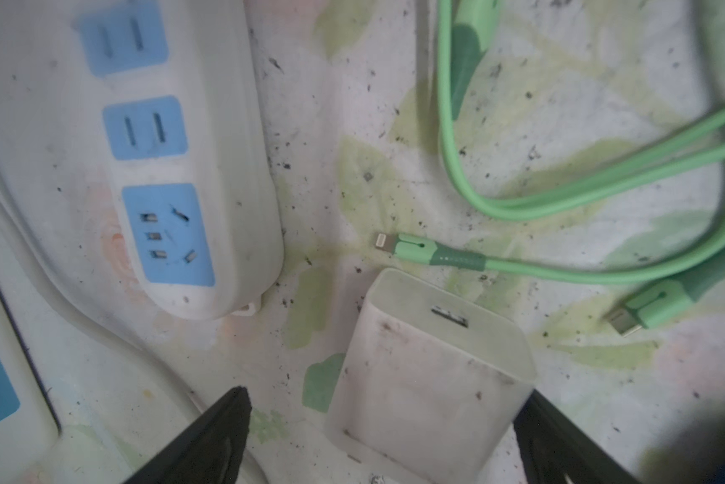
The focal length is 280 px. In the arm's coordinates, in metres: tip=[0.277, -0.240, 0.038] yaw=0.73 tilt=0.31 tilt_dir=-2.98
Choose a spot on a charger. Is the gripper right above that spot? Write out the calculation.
Charger: pixel (425, 380)
Where the gripper would land: (384, 404)
Gap right in the picture ≈ 0.014 m
Gap up in the picture ≈ 0.016 m
Picture right, in the arm's axes = (cos(yaw), sin(yaw)) = (cos(0.73), sin(0.73)) = (0.745, 0.667)
Picture up, in the arm's axes = (-sin(yaw), cos(yaw)) = (-0.667, 0.745)
Move = gap right × picture right + gap up × picture up = 0.014 × (0.745, 0.667) + 0.016 × (-0.667, 0.745) = (0.000, 0.021) m
Target = tip + move = (0.277, -0.240) + (0.000, 0.021) = (0.277, -0.219) m
Distance to move = √(0.000² + 0.021²) = 0.021 m
Lined up (within 0.02 m)? 0.021 ≥ 0.02, so no
